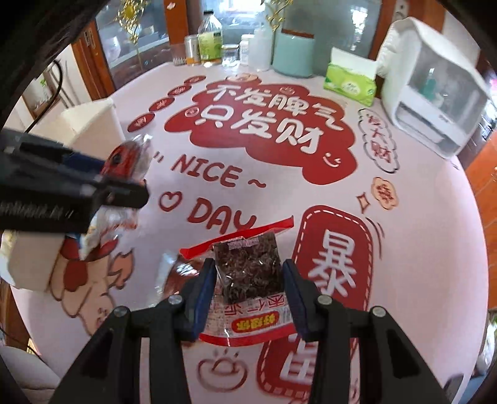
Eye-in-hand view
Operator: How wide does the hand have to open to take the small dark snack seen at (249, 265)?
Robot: 36mm
